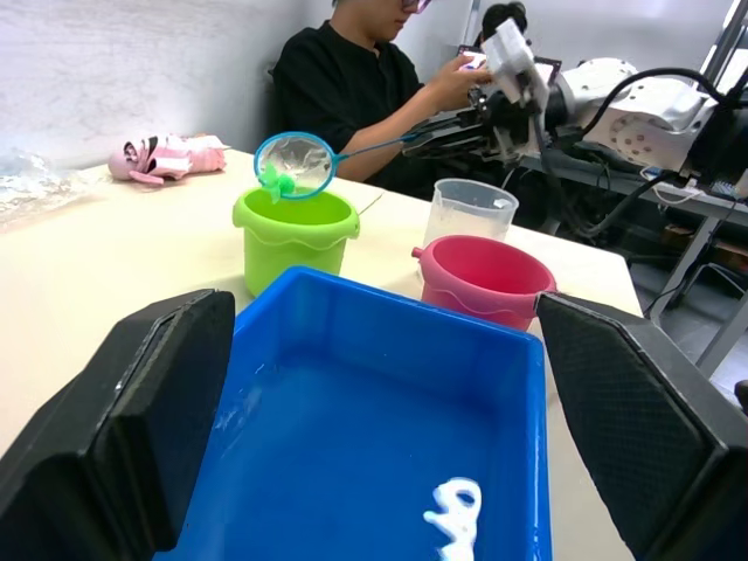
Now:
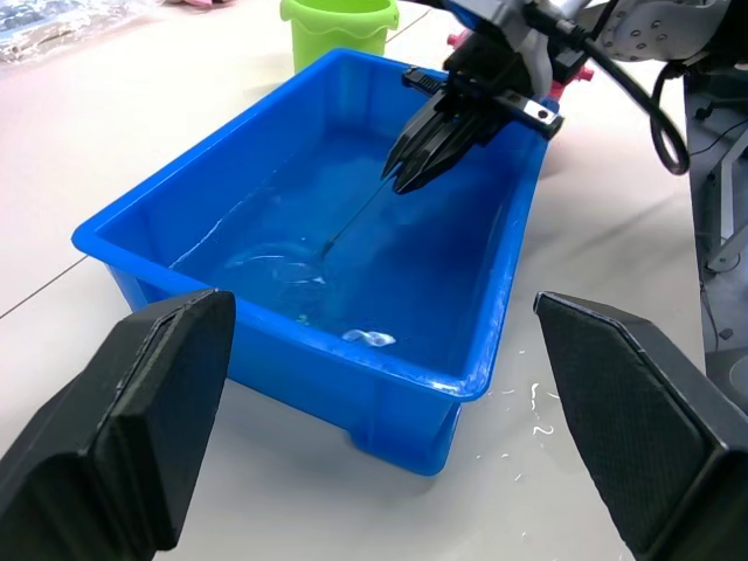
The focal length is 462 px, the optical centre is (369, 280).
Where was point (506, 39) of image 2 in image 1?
moved
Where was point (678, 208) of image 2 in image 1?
hidden
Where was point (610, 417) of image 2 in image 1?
on the gripper
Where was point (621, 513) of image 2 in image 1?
on the gripper
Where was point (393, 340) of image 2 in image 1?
out of view
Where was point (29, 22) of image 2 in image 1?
out of view
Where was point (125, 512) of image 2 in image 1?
on the gripper
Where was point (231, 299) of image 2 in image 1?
on the gripper
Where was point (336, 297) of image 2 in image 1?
out of view
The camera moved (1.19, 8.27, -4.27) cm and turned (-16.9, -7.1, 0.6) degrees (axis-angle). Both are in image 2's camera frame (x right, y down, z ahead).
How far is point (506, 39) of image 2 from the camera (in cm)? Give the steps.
Same point in image 1: it moved, so can't triangulate
Depth ≈ 24.5 cm
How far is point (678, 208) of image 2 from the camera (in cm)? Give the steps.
Same point in image 1: hidden, so can't triangulate
Depth ≈ 41.8 cm
